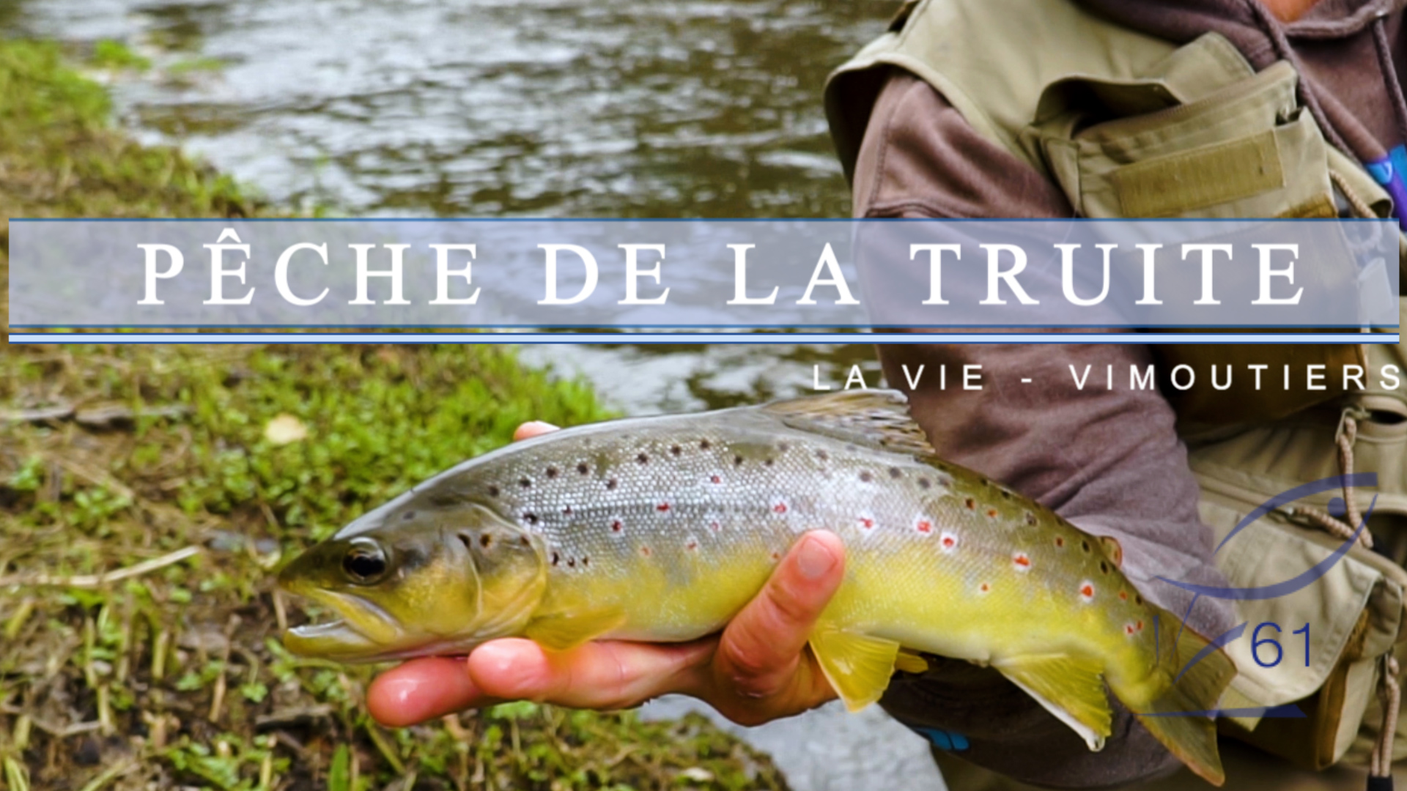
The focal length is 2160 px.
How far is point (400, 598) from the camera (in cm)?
69.4
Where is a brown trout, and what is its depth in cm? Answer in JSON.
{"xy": [723, 546], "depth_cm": 70.7}
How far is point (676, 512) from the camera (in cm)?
70.5
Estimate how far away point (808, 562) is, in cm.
68.8
